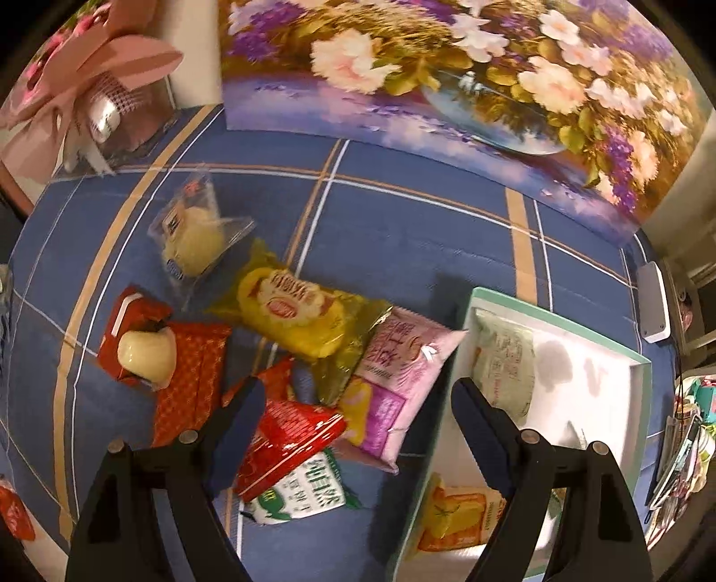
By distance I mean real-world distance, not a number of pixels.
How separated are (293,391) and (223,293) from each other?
0.097 metres

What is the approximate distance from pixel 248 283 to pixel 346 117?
0.701ft

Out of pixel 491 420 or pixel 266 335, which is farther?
pixel 266 335

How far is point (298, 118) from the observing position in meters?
0.253

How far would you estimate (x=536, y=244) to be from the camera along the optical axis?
0.247 meters

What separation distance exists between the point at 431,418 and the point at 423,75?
304mm

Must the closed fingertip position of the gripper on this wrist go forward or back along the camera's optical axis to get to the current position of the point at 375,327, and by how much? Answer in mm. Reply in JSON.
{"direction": "forward", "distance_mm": 46}

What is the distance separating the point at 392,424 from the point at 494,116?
11.52 inches

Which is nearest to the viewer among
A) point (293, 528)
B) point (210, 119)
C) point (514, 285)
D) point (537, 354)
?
point (293, 528)

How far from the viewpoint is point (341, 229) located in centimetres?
22.8

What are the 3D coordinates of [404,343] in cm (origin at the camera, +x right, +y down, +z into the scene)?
(2.8, 2.2, 16.0)

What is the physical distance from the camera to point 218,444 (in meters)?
0.065

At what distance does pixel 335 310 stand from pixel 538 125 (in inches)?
11.09

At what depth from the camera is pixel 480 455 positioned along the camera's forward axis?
7.5cm

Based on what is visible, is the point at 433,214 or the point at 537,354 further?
the point at 433,214

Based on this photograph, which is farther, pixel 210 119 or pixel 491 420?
pixel 210 119

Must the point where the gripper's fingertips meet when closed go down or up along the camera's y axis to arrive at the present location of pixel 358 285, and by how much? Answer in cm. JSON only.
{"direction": "up", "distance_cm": 5.2}

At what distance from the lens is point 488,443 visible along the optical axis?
0.233 feet

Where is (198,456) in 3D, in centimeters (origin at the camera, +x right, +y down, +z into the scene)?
(-4.6, 4.3, 6.1)

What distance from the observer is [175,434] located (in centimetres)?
15.3

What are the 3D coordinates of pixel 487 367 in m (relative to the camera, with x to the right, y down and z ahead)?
(0.093, 0.043, 0.177)

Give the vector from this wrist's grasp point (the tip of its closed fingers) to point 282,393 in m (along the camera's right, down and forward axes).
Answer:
(-0.047, 0.020, 0.033)

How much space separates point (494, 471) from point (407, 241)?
19.7cm

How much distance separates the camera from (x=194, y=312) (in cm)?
19.3

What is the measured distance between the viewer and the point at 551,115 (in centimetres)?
17.7

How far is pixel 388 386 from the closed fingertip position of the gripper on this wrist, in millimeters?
26

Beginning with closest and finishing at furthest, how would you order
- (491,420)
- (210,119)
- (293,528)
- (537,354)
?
(491,420)
(293,528)
(537,354)
(210,119)
